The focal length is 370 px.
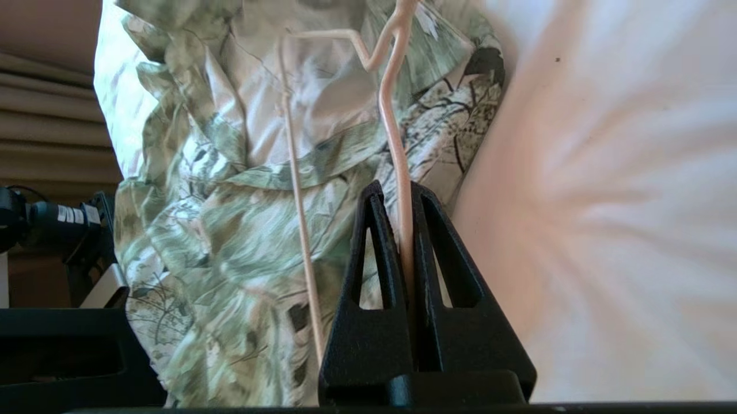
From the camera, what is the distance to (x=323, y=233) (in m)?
0.252

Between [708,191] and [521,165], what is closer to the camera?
[708,191]

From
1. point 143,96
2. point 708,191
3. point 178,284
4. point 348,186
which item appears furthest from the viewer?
point 143,96

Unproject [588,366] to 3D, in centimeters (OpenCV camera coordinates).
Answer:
(9.2, 6.6, 15.3)

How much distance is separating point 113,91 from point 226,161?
52.3cm

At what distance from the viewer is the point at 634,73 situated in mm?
137

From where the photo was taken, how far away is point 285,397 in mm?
269

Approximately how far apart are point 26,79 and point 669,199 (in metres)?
1.778

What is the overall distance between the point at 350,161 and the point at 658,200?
0.156 metres

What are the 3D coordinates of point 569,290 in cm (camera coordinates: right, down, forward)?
(8.6, 3.5, 15.7)

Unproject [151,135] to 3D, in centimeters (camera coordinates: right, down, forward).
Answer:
(-30.8, -10.5, 52.0)

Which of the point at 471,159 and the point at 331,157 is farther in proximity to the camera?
the point at 331,157

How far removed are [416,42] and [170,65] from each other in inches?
13.58

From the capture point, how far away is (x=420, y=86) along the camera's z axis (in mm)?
190

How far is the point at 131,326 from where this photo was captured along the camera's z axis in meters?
0.467

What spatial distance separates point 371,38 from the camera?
236mm

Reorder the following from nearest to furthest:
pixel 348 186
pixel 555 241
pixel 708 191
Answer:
pixel 708 191, pixel 555 241, pixel 348 186

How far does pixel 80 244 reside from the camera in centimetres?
66.8

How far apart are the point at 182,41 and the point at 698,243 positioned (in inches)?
18.26

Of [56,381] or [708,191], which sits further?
[56,381]

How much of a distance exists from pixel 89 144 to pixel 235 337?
59.52 inches

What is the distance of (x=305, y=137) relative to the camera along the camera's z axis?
0.887 ft

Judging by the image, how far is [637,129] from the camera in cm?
13.8
